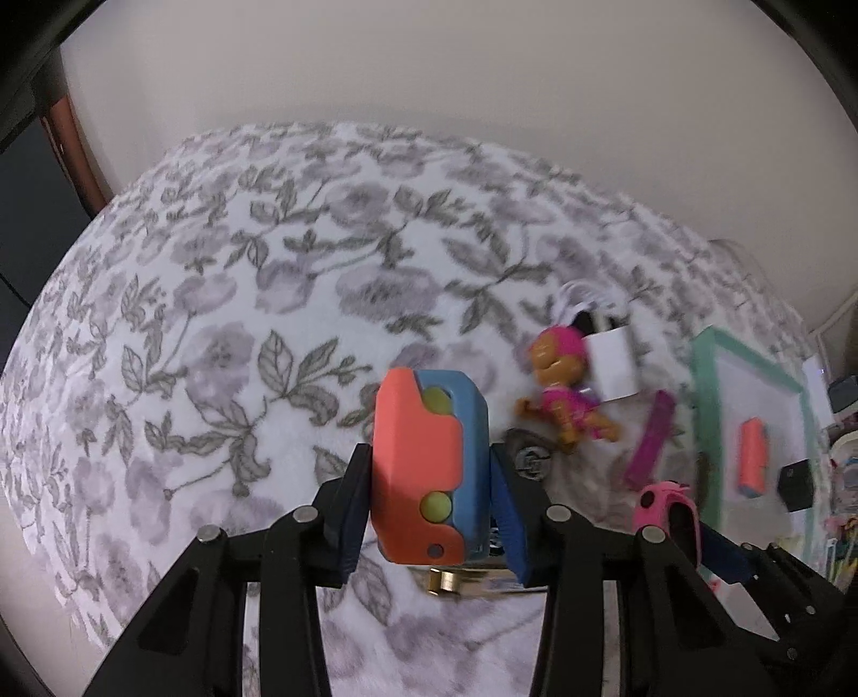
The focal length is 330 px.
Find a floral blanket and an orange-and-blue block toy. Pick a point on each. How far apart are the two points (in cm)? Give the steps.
Floral blanket: at (198, 364), depth ≈ 20.2 cm
Orange-and-blue block toy: at (430, 441), depth ≈ 10.9 cm
Difference in the image plane ≈ 17.4 cm
Depth difference = 20.2 − 10.9 = 9.3 cm
Straight-line distance = √(difference in the image plane² + depth difference²) = √(17.4² + 9.3²) = 19.7 cm
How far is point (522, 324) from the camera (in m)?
0.232
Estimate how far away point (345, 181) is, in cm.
30.2
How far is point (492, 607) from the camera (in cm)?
15.0
